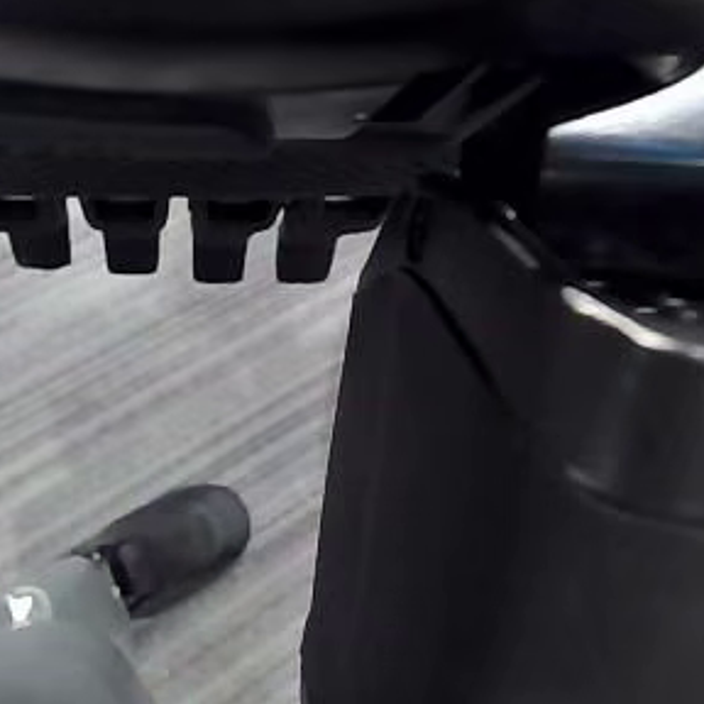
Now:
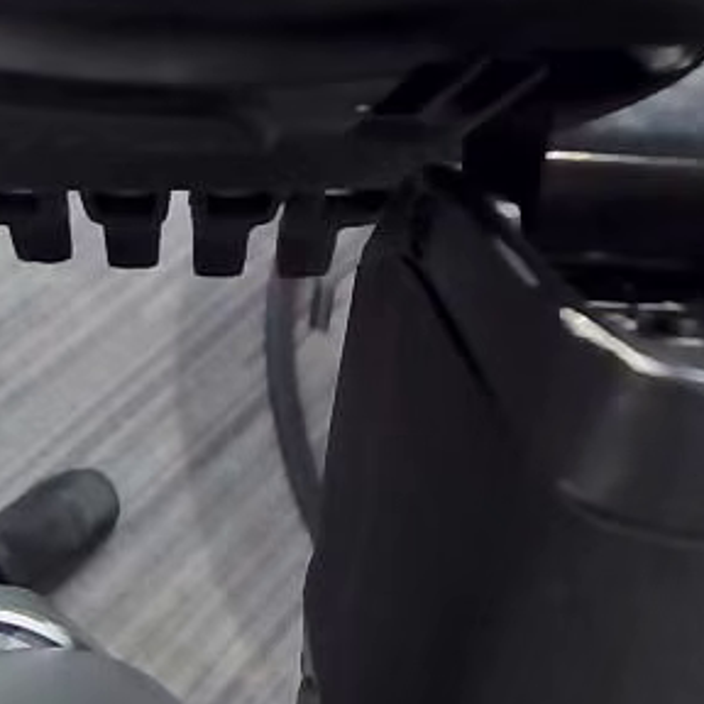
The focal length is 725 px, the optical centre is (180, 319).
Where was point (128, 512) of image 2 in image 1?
[257, 539]
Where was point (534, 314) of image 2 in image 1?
on the gripper
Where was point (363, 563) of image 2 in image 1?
on the gripper
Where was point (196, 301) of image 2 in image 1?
hidden
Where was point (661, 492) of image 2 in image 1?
on the gripper
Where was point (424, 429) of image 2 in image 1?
on the gripper
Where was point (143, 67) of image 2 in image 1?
on the gripper
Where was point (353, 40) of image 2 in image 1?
on the gripper
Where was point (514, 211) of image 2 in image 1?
on the gripper
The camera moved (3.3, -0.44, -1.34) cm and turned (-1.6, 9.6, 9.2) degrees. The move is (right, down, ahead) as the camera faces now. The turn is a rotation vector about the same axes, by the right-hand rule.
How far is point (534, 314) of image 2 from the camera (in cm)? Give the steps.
Same point in image 1: it moves with the camera, so can't triangulate
Estimated depth ≈ 4.9 cm
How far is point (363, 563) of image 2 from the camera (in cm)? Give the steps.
Same point in image 1: it moves with the camera, so can't triangulate
Estimated depth ≈ 6.9 cm
